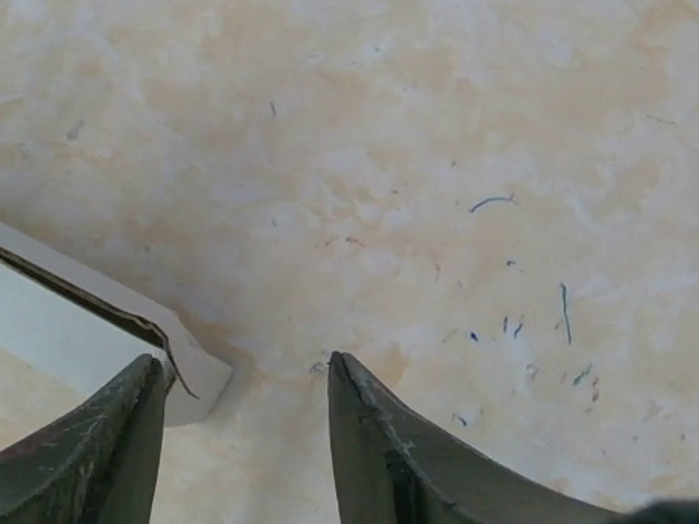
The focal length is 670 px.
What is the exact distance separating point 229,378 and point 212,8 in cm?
17.7

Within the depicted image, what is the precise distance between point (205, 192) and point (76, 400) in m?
0.10

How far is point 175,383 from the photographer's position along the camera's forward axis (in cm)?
18.7

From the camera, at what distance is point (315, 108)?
11.92 inches

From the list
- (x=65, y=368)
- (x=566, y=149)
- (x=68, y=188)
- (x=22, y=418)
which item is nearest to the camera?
(x=65, y=368)

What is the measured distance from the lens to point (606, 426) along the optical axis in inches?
10.64

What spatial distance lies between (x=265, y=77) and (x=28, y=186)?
0.389ft

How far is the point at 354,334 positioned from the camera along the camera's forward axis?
0.898 feet

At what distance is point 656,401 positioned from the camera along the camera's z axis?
275 mm

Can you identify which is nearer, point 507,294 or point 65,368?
point 65,368

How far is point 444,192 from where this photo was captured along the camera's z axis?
11.60 inches

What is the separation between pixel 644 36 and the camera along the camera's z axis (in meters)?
0.32

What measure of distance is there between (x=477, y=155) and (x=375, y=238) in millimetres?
59

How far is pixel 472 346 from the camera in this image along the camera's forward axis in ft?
0.91

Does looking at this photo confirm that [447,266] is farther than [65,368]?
Yes

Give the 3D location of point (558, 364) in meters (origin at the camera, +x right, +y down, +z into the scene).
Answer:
(0.082, 0.041, 0.276)

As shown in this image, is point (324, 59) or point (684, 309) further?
point (324, 59)

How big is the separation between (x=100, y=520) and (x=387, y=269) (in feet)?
0.69

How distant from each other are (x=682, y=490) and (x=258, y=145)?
218 mm

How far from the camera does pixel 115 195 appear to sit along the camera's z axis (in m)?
0.28

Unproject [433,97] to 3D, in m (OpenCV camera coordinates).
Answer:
(0.037, -0.074, 0.308)

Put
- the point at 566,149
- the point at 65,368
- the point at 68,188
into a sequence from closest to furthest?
1. the point at 65,368
2. the point at 68,188
3. the point at 566,149

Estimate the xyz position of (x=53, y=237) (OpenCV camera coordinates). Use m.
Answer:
(-0.129, -0.011, 0.276)
